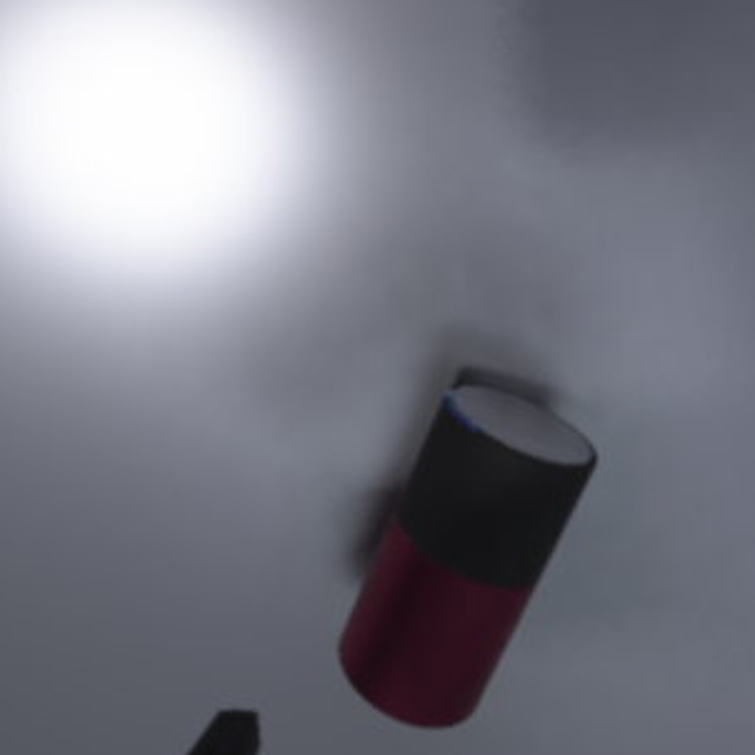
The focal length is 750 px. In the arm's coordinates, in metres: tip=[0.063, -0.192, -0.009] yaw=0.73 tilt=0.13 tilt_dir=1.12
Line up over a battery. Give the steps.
Battery: at (463, 556)
Where the gripper would land: (494, 580)
Error right in the image ≈ -0.006 m
Error up in the image ≈ 0.005 m
Image right, in the arm's axes = (cos(yaw), sin(yaw)) = (cos(0.73), sin(0.73)) = (0.745, 0.667)
Image up, in the arm's axes = (-sin(yaw), cos(yaw)) = (-0.667, 0.745)
Move = error right × image right + error up × image up = -0.006 × (0.745, 0.667) + 0.005 × (-0.667, 0.745) = (-0.008, 0.000) m
Goal = tip + move = (0.063, -0.192) + (-0.008, 0.000) = (0.055, -0.192) m
Length of the move = √((-0.008)² + 0.000²) = 0.008 m
Lined up before the move (within 0.02 m)? 0.008 < 0.02, so yes
